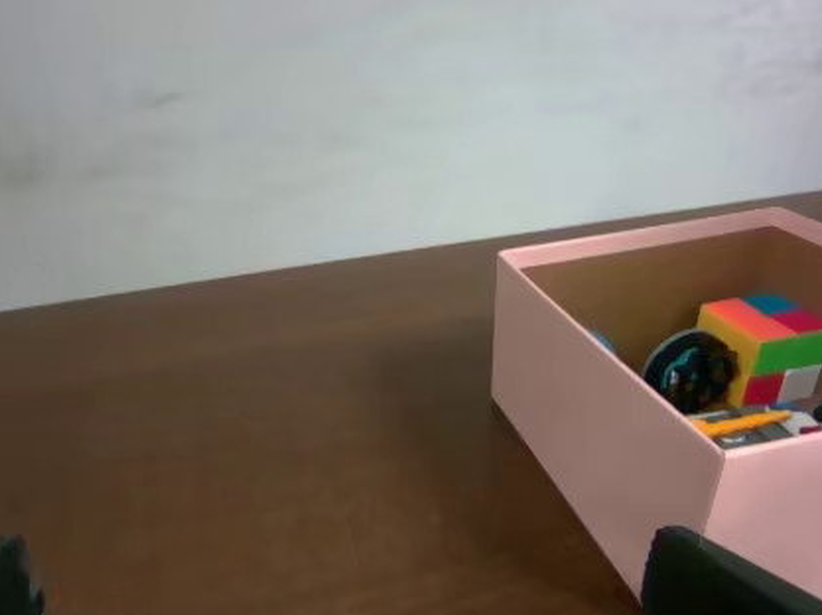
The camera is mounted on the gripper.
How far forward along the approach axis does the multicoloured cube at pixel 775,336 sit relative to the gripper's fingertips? 10.1 in
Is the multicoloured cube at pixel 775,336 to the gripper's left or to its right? right
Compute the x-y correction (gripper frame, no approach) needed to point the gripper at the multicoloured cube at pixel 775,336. 9.6 in right, then 3.4 in down
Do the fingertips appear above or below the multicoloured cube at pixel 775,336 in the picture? below
